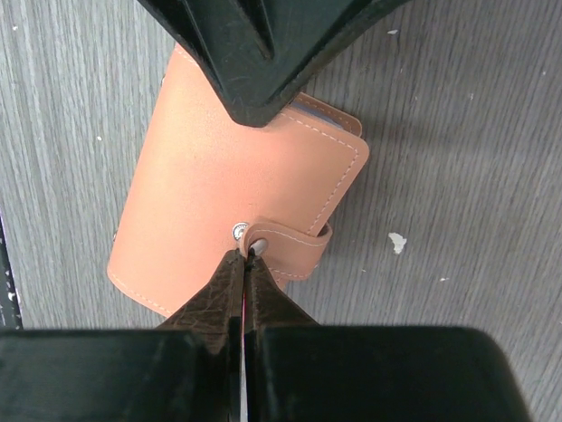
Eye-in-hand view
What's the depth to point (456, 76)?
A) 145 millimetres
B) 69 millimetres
A)
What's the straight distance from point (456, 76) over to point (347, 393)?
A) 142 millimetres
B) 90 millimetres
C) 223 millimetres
A)
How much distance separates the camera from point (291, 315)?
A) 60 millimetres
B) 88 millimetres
B)
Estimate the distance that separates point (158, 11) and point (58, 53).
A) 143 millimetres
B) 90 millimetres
B)
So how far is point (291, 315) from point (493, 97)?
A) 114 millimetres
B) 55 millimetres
A)
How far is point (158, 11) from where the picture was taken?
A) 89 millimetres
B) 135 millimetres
A)
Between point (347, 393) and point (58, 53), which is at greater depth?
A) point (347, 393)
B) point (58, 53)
B)
